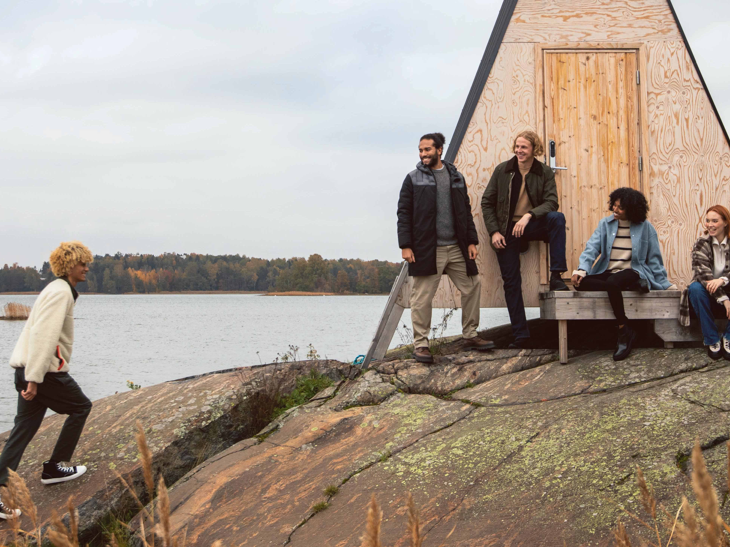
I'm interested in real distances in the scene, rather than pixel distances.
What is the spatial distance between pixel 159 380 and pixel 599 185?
15.4m

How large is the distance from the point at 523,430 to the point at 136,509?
320 cm

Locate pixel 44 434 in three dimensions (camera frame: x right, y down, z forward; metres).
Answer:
(-3.19, 1.61, 7.34)

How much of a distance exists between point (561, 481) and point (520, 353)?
284cm

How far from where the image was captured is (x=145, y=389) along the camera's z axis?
323 inches

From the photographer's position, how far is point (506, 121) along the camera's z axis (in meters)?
8.08

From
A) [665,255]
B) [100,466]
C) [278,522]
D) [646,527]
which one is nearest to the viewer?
[646,527]

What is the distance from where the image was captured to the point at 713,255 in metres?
6.38

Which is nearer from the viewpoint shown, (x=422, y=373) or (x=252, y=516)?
(x=252, y=516)

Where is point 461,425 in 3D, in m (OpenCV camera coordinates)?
(0.79, 1.22, 5.72)

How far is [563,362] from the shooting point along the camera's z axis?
22.2 ft

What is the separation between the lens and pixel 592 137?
804 cm

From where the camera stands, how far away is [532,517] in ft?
13.5

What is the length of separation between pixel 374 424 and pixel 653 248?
3.23m

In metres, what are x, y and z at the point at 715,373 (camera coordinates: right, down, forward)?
(2.88, 0.83, 5.72)

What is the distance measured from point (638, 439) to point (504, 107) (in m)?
4.50

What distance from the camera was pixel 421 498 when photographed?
4.62 metres

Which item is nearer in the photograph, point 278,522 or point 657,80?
point 278,522

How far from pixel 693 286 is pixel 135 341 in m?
31.7

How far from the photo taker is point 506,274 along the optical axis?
752 cm

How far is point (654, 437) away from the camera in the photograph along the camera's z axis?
4.74 meters

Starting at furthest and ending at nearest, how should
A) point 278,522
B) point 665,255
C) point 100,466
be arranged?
1. point 665,255
2. point 100,466
3. point 278,522

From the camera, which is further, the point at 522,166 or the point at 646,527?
the point at 522,166
